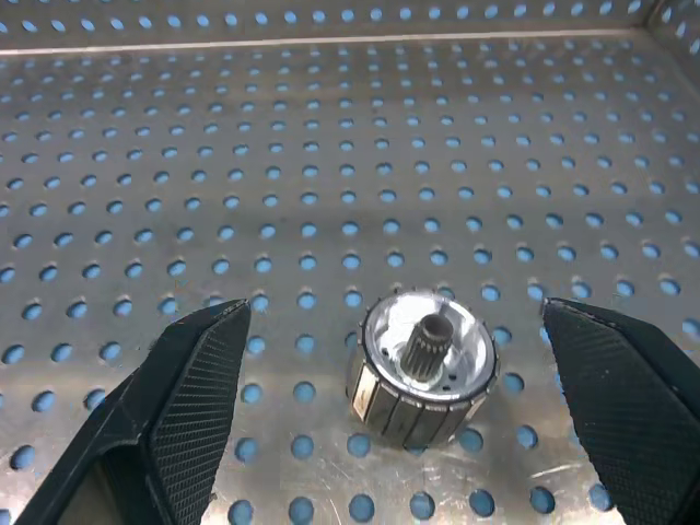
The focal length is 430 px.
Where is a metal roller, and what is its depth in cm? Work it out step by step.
Pixel: (423, 361)
Edge pixels: (360, 326), (475, 409)
Size in pixels = sqrt((475 - 360)^2 + (409 - 326)^2) = 142 px
Physical size: about 4.1 cm
Distance = focal length * physical size / size in pixels = 430 * 4.1 / 142 = 12.4 cm
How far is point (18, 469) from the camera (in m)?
0.138
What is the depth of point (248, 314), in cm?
10.3
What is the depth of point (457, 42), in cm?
28.3
